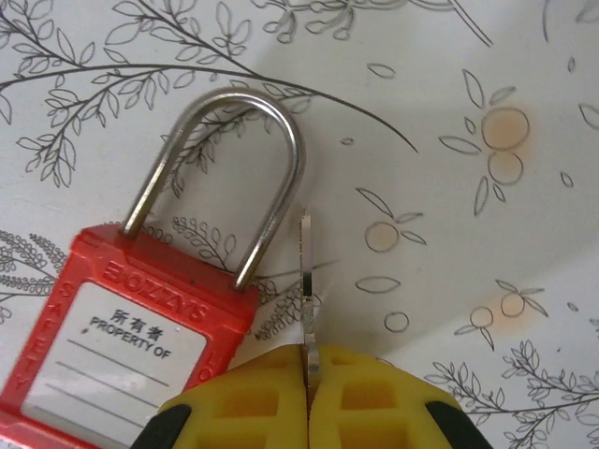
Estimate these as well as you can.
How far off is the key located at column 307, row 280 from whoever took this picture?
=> 85 mm
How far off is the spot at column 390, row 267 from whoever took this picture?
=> 94 mm
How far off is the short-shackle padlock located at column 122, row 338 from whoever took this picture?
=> 73 mm
